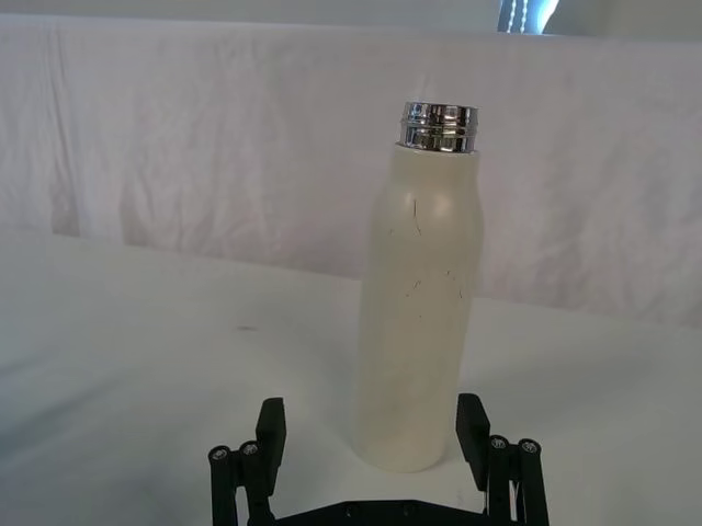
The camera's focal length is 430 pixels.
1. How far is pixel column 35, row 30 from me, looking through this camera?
61.7 centimetres
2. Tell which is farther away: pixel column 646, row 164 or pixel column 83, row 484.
Pixel column 646, row 164
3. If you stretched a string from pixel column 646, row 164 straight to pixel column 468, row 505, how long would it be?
46.9 centimetres
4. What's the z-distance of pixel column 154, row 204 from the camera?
67.4 centimetres
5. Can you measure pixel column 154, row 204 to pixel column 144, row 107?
14.3 centimetres
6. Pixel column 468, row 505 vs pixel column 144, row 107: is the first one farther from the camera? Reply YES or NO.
NO
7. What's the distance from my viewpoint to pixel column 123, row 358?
38.5 centimetres
